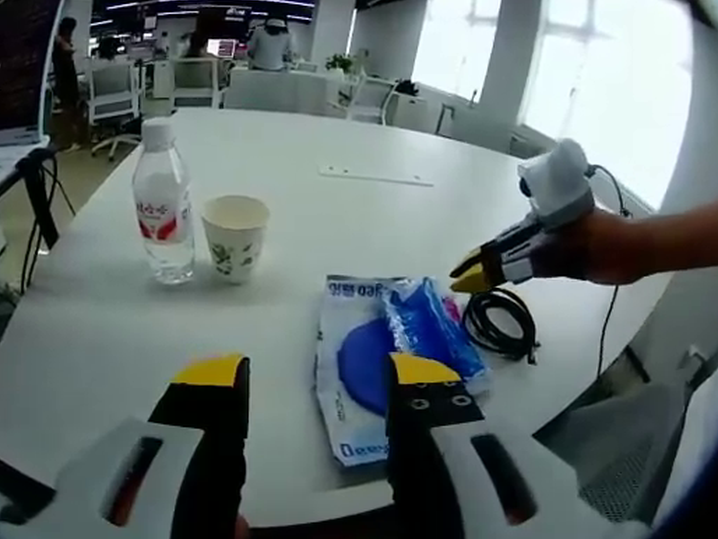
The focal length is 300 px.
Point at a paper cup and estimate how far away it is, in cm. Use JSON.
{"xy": [235, 218], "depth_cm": 32.3}
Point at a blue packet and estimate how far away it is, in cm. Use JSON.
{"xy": [425, 333], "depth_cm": 26.7}
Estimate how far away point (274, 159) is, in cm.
65.1
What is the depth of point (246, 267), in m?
0.310
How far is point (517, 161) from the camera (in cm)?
132.9
